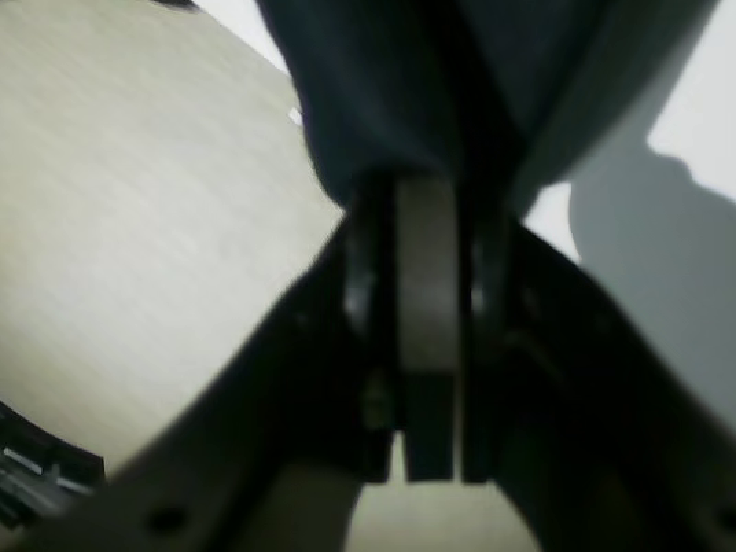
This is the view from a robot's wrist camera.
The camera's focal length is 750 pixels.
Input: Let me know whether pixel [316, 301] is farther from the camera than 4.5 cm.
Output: yes
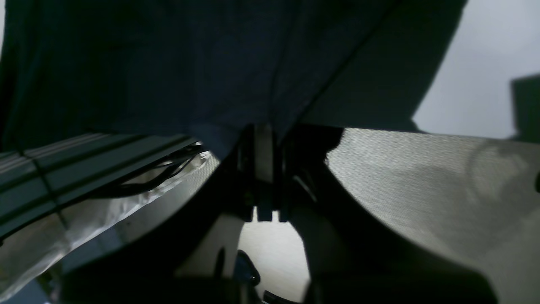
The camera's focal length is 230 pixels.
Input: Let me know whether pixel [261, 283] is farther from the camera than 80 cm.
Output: yes
